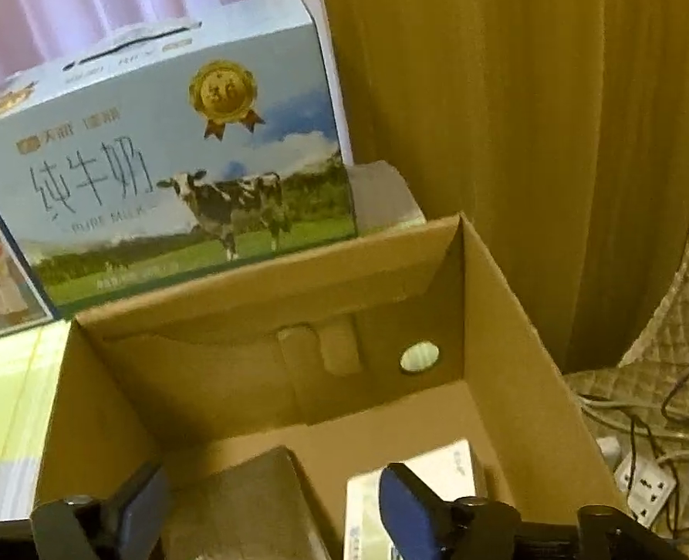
Operator: Work out how far the spot at (347,264) is from the camera's viewpoint. Give it in centimetres. Answer in JSON.
Robot: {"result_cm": 28.8}
Operator: Work out how far the spot at (505,290) is from the camera's viewpoint. Give it in centimetres. Answer in JSON.
Robot: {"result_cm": 24.8}
Operator: Work out how far the spot at (241,237) is from the camera's viewpoint. Give it in centimetres. Answer in JSON.
Robot: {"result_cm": 45.6}
Operator: Work out how far the spot at (619,298) is from the camera's viewpoint. Give it in centimetres. Answer in JSON.
Robot: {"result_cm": 82.3}
Operator: Work out how far the spot at (629,272) is from the camera's viewpoint. Give it in centimetres. Answer in JSON.
Robot: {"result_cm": 79.4}
Operator: Work out how far the spot at (615,10) is from the camera's viewpoint. Give it in centimetres. Answer in JSON.
Robot: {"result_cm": 53.5}
Operator: What's the z-distance of the spot at (272,360) from the camera? Give it in centimetres. Answer in JSON.
Robot: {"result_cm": 32.1}
